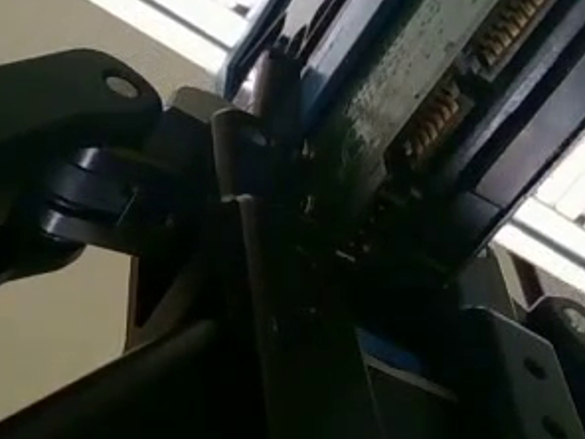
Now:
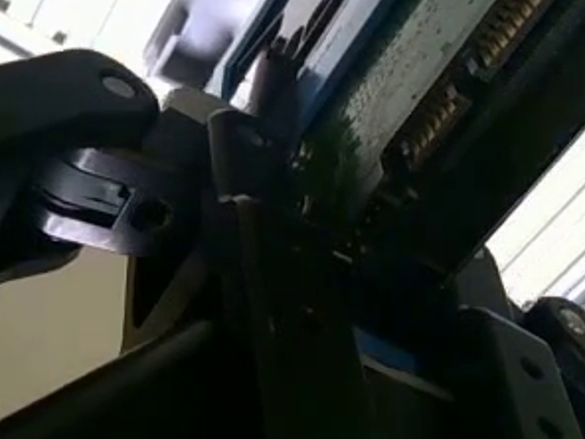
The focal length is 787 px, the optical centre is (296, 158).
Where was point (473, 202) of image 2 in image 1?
moved
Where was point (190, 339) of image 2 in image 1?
on the gripper
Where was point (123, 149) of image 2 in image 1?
on the gripper
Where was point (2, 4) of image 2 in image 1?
out of view
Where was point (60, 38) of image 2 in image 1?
out of view
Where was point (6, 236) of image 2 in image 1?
on the gripper
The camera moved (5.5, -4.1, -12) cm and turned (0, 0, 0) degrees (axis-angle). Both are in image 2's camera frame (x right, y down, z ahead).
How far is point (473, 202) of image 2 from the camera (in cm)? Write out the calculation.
Same point in image 1: it moved, so can't triangulate
Depth ≈ 10.9 cm
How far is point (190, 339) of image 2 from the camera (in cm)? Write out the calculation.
Same point in image 1: it moves with the camera, so can't triangulate
Depth ≈ 8.6 cm
